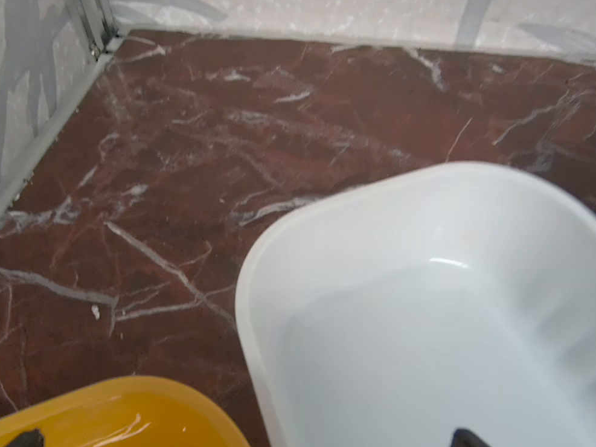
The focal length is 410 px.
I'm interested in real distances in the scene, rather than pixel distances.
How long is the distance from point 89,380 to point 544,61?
423mm

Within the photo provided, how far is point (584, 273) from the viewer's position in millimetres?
199

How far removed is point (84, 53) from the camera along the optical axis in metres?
0.44

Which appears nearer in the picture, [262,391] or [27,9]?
[262,391]

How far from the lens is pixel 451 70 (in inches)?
14.65

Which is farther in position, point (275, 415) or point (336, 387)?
point (336, 387)

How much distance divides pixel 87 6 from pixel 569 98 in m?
0.46

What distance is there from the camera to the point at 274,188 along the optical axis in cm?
28.8

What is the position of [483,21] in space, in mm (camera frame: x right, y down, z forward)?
(172, -179, 413)

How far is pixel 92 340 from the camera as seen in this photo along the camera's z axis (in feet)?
0.71

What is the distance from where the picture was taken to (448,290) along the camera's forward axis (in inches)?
9.57

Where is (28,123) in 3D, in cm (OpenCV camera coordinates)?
(-26.8, -9.3, 37.1)

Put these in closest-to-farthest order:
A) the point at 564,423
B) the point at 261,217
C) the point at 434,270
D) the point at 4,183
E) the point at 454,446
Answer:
the point at 454,446
the point at 564,423
the point at 434,270
the point at 261,217
the point at 4,183

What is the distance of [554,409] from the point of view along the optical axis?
210 millimetres

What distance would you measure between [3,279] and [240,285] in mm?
176

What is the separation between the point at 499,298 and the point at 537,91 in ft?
0.66

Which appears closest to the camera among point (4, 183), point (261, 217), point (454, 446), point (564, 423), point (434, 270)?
point (454, 446)

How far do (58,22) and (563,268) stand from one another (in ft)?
1.54

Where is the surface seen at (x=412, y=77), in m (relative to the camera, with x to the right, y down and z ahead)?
(0.095, -0.117, 0.365)

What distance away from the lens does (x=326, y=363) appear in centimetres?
21.5

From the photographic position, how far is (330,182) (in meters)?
0.29

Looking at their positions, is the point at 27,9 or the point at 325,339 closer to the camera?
the point at 325,339

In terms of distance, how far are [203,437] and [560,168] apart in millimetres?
289
